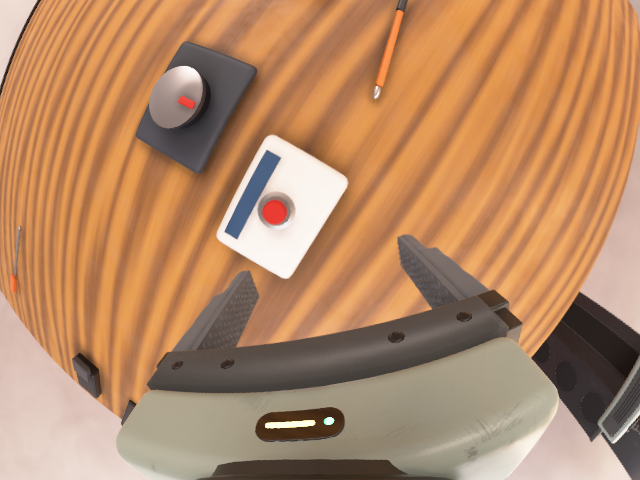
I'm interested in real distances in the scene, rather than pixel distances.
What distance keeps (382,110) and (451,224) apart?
0.481ft

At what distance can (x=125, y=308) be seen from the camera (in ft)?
1.017

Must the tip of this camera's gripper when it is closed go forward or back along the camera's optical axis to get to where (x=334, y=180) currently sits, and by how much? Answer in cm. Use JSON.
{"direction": "forward", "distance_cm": 3.9}

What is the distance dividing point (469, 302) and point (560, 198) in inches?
14.09

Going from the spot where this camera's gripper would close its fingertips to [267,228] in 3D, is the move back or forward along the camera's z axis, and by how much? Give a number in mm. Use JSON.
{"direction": "forward", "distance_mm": 53}

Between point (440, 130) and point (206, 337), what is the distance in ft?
0.907

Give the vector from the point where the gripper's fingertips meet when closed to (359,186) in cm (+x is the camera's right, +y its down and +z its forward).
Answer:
(3.7, -7.6, 6.9)

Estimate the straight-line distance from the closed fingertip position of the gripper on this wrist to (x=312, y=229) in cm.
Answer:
6.2

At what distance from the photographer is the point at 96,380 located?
1.178 ft

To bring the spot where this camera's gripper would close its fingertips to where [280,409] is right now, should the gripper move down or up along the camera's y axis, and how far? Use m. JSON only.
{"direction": "down", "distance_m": 0.017}

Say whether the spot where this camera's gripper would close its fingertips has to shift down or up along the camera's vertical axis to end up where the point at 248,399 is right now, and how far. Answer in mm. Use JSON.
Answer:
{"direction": "down", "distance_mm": 18}

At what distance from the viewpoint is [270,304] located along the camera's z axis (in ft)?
0.967

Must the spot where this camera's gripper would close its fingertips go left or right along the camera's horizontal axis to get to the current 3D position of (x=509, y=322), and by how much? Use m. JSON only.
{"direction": "right", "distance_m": 0.059}

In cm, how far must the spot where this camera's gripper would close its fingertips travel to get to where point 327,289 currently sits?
10.9

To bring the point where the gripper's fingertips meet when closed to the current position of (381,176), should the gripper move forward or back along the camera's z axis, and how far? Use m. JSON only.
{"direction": "forward", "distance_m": 0.066}

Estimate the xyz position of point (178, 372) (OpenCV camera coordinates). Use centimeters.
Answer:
(-4.6, 4.3, 6.5)

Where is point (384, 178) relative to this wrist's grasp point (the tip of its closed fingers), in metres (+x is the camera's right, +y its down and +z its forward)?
(0.063, -0.084, 0.066)

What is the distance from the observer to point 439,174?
0.247m

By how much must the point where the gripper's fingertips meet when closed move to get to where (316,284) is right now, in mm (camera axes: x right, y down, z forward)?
(-8, 30, 101)

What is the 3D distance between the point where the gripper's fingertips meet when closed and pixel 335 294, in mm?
113
